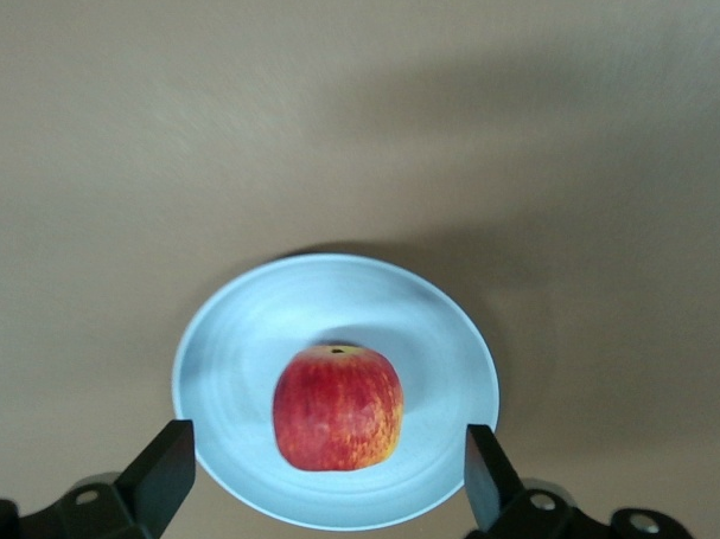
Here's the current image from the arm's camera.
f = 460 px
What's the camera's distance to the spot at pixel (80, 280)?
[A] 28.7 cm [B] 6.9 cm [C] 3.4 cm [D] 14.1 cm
[A]
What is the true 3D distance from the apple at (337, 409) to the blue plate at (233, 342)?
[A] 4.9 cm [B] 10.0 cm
[B]
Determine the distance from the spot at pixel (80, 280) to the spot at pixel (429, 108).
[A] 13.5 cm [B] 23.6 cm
[B]
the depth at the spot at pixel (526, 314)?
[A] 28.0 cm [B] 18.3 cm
[A]
